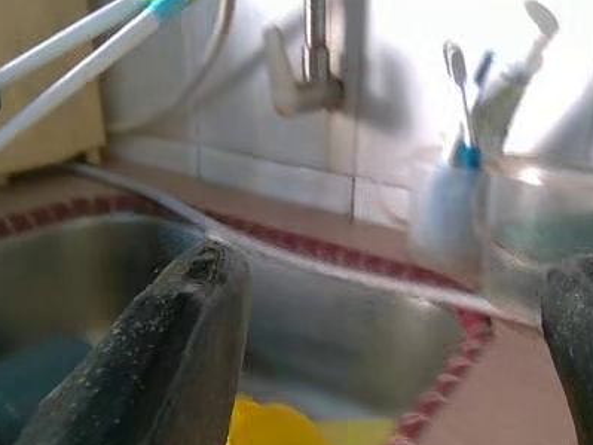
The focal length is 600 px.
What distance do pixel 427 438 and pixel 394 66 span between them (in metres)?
0.313

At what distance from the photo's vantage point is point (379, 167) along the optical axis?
1.706 feet

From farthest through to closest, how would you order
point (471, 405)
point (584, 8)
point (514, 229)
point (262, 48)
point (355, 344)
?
1. point (262, 48)
2. point (355, 344)
3. point (584, 8)
4. point (514, 229)
5. point (471, 405)

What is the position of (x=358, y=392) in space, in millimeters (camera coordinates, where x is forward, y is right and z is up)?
(476, 51, -137)

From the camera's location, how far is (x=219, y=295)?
0.080 meters

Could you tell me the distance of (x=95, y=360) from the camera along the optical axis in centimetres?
6.6

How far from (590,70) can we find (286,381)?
0.345m

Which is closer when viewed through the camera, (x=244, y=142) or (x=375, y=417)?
(x=375, y=417)

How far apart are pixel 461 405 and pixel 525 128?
0.763 feet

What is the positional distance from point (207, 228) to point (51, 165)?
20.8cm

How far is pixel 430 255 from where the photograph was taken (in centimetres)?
43.7

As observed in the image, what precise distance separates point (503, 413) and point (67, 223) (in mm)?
429

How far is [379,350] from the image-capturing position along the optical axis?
0.450 meters

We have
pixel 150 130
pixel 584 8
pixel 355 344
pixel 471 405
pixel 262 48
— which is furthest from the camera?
pixel 150 130

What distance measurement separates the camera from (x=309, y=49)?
48.3cm

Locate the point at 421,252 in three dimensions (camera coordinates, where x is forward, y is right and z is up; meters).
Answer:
(0.443, 0.094, -0.023)

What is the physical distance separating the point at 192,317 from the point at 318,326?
41.7 centimetres

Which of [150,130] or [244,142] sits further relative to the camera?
[150,130]

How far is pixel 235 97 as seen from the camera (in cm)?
59.1

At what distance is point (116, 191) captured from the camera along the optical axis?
610mm

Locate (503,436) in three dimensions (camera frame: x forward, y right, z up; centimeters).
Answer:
(27.0, 9.7, -10.1)

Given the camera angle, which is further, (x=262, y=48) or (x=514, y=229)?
(x=262, y=48)

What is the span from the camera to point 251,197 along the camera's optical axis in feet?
1.956
